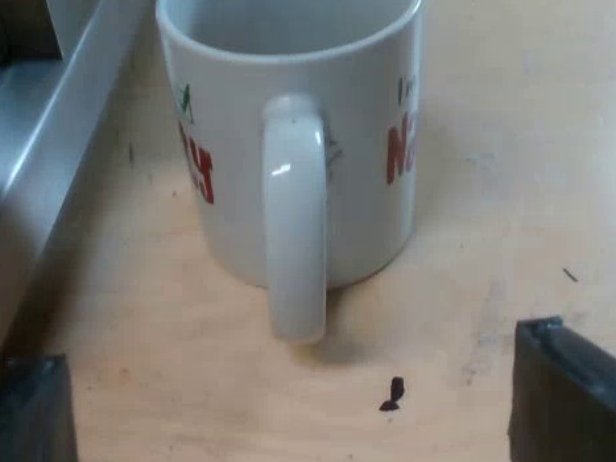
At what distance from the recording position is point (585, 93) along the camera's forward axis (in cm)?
36.7

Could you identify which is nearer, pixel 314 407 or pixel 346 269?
pixel 314 407

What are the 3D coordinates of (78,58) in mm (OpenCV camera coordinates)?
(-90, -68, 314)

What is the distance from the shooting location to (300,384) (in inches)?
10.04

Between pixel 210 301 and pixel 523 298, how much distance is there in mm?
107

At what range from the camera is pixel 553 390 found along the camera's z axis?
0.327 ft

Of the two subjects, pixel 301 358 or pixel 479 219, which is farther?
pixel 479 219

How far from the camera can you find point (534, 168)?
1.079 ft

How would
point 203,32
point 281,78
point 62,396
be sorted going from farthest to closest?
point 203,32 > point 281,78 > point 62,396

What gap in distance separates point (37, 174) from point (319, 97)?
10.7 centimetres

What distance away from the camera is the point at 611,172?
0.325m

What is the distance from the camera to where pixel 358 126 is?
0.783 ft

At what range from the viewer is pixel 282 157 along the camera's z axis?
21.3cm

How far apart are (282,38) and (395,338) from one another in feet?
0.379

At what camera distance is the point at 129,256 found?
0.301 m

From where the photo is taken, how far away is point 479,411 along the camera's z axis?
245 mm

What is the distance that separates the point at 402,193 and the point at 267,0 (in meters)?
0.084

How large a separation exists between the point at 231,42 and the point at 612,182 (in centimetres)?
15.7

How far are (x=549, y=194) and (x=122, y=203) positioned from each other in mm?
169

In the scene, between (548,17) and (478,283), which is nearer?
(478,283)

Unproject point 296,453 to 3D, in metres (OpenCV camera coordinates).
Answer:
(-0.004, 0.065, 0.237)

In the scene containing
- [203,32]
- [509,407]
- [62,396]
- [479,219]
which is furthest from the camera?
[479,219]

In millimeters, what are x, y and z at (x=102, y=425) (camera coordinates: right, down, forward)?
(-63, 60, 247)
